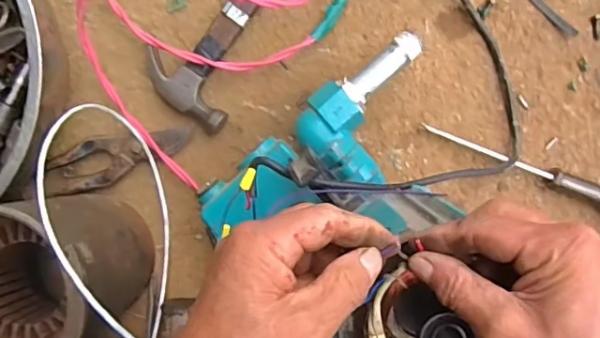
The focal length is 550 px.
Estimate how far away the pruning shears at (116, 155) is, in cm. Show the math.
Edge pixels: (46, 165), (188, 144)
Physical span parallel to the image plane ≈ 14.3 cm
Span in pixels = √((188 − 46)² + (165 − 144)²) = 144 px
Depth = focal length × physical span / span in pixels = 550 × 14.3 / 144 = 54.6 cm
